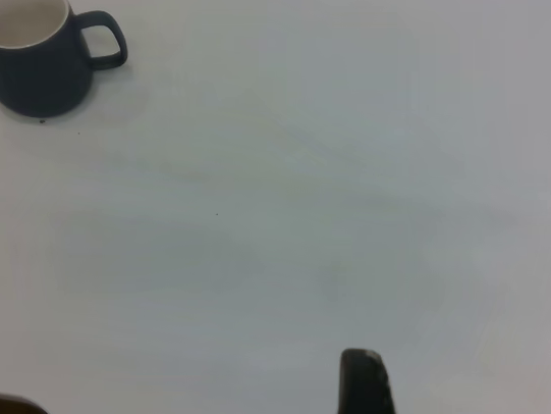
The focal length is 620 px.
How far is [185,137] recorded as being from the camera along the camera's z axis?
0.574 m

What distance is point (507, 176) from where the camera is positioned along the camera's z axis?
0.571 meters

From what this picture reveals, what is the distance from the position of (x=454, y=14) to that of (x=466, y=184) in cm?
20.9

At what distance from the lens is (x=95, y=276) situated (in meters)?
0.502

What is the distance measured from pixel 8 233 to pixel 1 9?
0.614ft

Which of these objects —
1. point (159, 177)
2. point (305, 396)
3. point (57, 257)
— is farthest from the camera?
point (159, 177)

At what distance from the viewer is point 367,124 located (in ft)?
1.942

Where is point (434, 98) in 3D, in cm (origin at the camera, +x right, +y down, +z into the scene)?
(15.4, -10.5, 61.1)

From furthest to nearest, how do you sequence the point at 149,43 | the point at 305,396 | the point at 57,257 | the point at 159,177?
the point at 149,43 → the point at 159,177 → the point at 57,257 → the point at 305,396

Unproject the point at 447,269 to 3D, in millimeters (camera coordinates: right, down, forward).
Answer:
(144, 53, 522)

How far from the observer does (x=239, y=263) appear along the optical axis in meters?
0.515

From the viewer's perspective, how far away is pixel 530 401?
1.549 feet

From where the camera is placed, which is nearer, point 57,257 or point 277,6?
point 57,257

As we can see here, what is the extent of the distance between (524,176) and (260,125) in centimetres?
24.5

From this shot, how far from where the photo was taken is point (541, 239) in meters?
0.541

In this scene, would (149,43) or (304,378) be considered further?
(149,43)

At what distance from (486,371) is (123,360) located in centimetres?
27.9

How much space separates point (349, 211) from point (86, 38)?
31.5 cm

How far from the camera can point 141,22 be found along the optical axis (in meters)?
0.640

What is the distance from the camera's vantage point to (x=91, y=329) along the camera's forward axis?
1.577 feet

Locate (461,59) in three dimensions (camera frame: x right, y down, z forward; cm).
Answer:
(18.7, -14.8, 63.7)

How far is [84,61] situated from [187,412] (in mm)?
319

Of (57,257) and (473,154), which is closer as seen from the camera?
(57,257)
